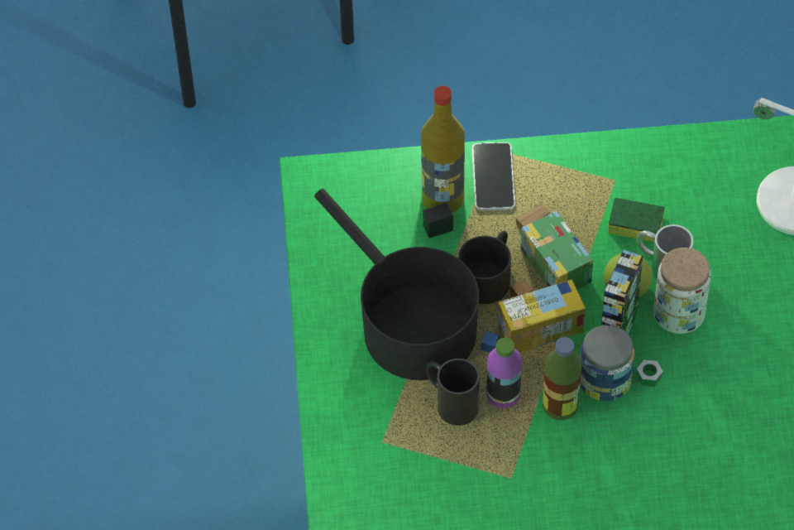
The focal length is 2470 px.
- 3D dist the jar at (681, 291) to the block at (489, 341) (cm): 34
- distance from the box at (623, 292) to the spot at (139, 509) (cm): 118
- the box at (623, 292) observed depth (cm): 407
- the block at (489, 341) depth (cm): 421
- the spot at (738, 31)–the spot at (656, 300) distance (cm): 135
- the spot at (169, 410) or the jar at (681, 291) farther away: spot at (169, 410)
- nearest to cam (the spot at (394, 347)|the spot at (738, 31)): spot at (394, 347)
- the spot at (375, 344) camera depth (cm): 417
